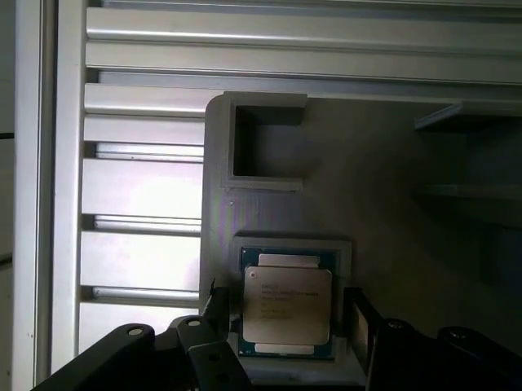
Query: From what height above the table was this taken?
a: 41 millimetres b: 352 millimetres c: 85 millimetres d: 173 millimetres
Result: d: 173 millimetres
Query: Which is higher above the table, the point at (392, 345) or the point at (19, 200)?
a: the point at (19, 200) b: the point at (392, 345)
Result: b: the point at (392, 345)
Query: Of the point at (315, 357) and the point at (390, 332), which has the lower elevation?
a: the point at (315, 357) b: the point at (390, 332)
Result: a: the point at (315, 357)
